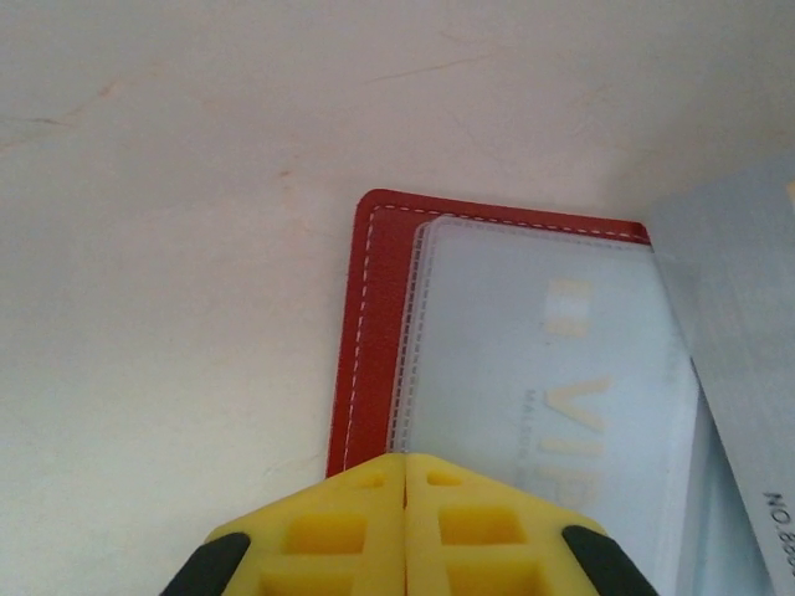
### Looking at this photo directly, which side of the picture is the thin grey credit card at (x=739, y=360) on, left or right?
[A] left
[B] right
[B] right

### If the thin grey credit card at (x=739, y=360) gets towed away from the middle of the image, which side goes first, left or right?
[A] right
[B] left
[A] right

